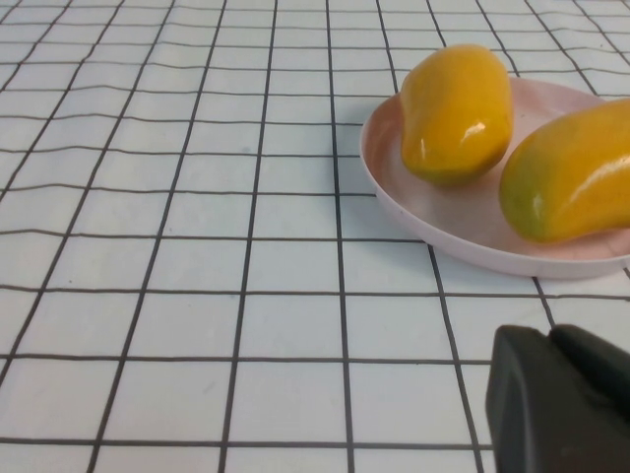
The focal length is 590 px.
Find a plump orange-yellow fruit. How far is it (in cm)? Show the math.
Pixel: (456, 96)
Opposite edges: (402, 116), (511, 113)
Size in the image = √((511 - 402)² + (116 - 113)²) = 109 px
Physical size ≈ 5.7 cm
Distance = focal length × physical size / size in the image = 590 × 5.7 / 109 = 30.9 cm
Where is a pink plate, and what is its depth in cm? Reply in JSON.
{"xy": [463, 222], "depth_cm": 31.7}
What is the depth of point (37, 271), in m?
0.293
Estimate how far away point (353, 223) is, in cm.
32.1
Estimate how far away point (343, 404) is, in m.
0.237
